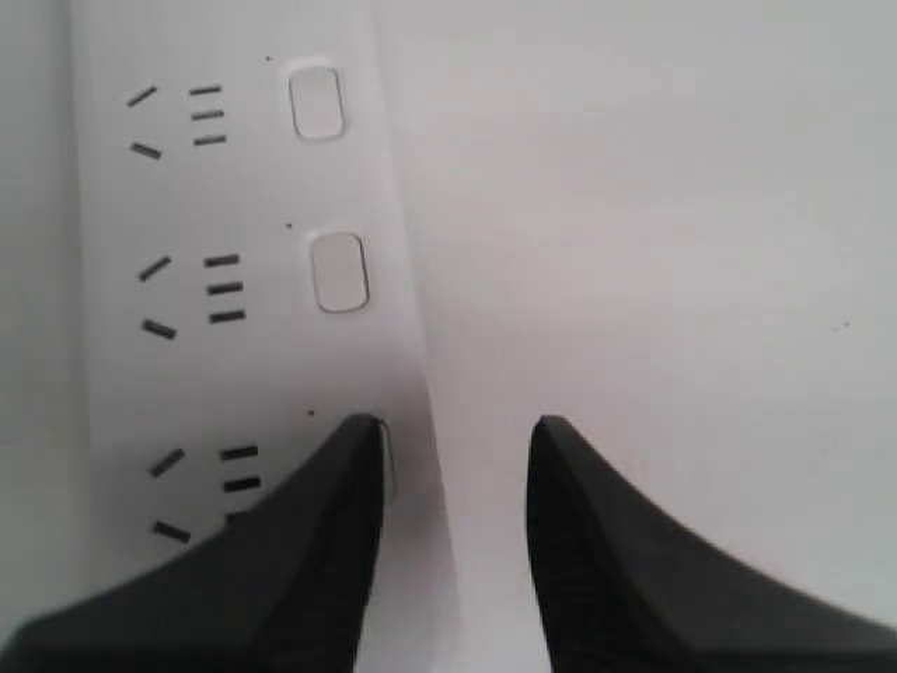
Prompt: Is the switch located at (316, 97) too wide to go between the gripper's fingers at their full opening of 2.3 cm? Yes or no?
Response: no

Prompt: Compared with the switch, is the power strip down or up in the picture?
Response: down

